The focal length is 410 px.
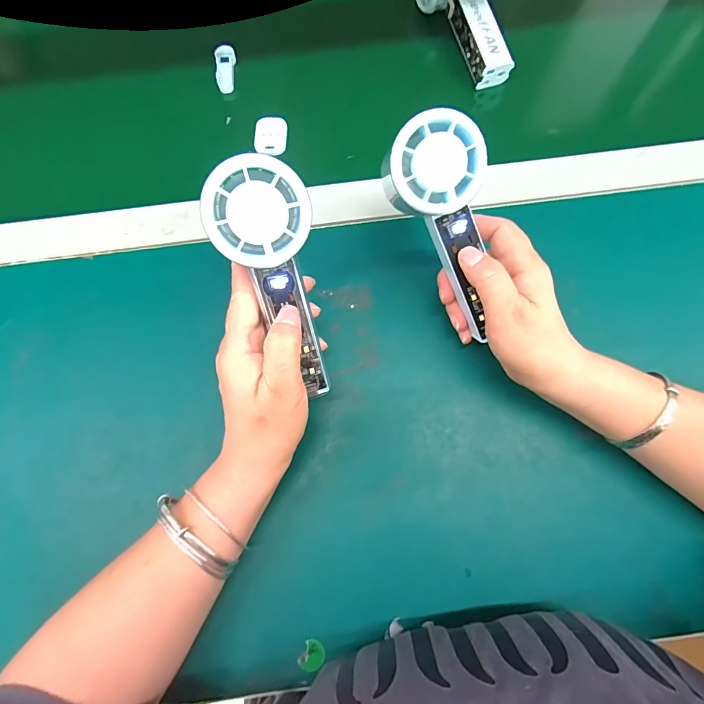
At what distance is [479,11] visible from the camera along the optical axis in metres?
0.389

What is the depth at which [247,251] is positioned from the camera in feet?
0.751

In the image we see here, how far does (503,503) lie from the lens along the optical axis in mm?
309

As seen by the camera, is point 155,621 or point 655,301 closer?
point 155,621

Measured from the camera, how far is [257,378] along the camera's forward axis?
9.68 inches

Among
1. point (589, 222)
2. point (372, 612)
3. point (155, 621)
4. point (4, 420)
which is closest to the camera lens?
point (155, 621)

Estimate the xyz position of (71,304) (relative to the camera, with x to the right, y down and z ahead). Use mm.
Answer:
(-243, -41, 355)

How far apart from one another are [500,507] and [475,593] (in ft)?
0.206

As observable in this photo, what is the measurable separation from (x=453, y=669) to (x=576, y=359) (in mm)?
190

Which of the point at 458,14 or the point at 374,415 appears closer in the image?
the point at 374,415

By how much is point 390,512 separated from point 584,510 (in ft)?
0.479

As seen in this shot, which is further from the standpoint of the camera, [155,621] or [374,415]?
[374,415]

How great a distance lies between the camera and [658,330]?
0.346m

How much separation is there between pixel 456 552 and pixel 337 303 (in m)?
0.215

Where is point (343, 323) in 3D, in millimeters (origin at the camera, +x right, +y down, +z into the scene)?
(-7, -24, 347)

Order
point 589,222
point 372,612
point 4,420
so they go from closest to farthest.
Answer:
point 372,612
point 4,420
point 589,222

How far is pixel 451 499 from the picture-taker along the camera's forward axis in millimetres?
314

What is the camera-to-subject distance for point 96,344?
35.0cm

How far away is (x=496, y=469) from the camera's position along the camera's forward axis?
31.5 cm

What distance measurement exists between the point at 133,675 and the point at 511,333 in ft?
0.992

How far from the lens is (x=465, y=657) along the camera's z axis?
21.9 cm

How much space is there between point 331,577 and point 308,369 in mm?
156

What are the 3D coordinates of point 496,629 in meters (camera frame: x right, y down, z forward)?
(0.085, 0.164, 0.241)
